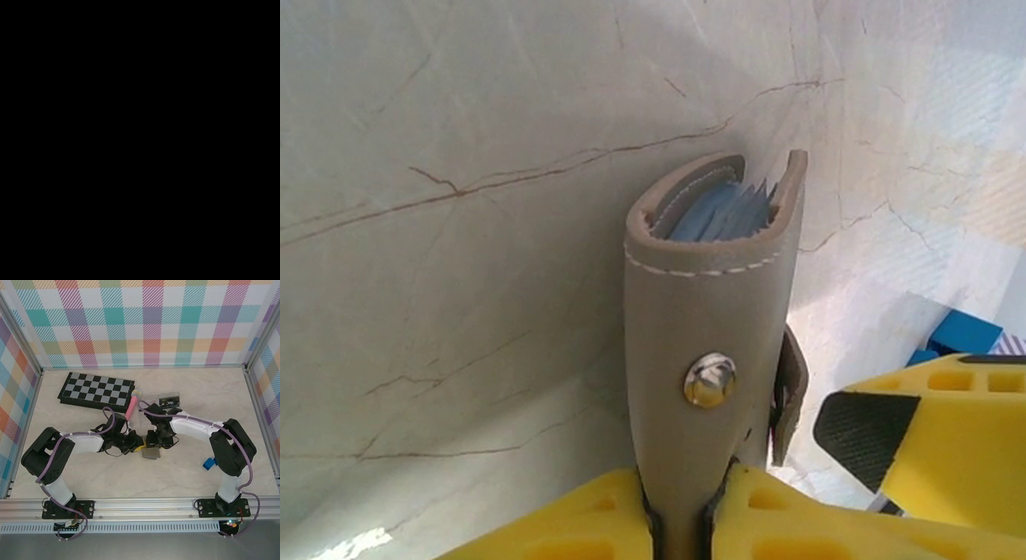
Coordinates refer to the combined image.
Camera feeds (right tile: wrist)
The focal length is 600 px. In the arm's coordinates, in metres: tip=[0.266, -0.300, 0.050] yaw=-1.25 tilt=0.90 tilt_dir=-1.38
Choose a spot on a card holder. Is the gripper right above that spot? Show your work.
Card holder: pixel (701, 354)
Where the gripper would land: (541, 413)
Error right in the image: about -0.001 m
Error up in the image: about 0.033 m
Image right, in the arm's axes = (cos(yaw), sin(yaw)) = (cos(-1.25), sin(-1.25)) = (0.315, -0.949)
Image up, in the arm's axes = (-sin(yaw), cos(yaw)) = (0.949, 0.315)
Move = error right * image right + error up * image up = -0.001 * (0.315, -0.949) + 0.033 * (0.949, 0.315) = (0.031, 0.011) m
New position = tip + move = (0.266, -0.300) + (0.031, 0.011) = (0.297, -0.289) m
Length of the move = sqrt(0.031^2 + 0.011^2) = 0.033 m
Lined up (within 0.02 m)? 0.033 >= 0.02, so no
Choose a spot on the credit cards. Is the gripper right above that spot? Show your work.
Credit cards: pixel (725, 209)
Where the gripper would land: (541, 413)
Error right in the image: about 0.035 m
Error up in the image: about 0.033 m
Image right, in the arm's axes = (cos(yaw), sin(yaw)) = (cos(-1.25), sin(-1.25)) = (0.315, -0.949)
Image up, in the arm's axes = (-sin(yaw), cos(yaw)) = (0.949, 0.315)
Move = error right * image right + error up * image up = 0.035 * (0.315, -0.949) + 0.033 * (0.949, 0.315) = (0.042, -0.023) m
New position = tip + move = (0.266, -0.300) + (0.042, -0.023) = (0.308, -0.323) m
Length of the move = sqrt(0.042^2 + (-0.023)^2) = 0.048 m
Lined up (within 0.02 m)? 0.048 >= 0.02, so no
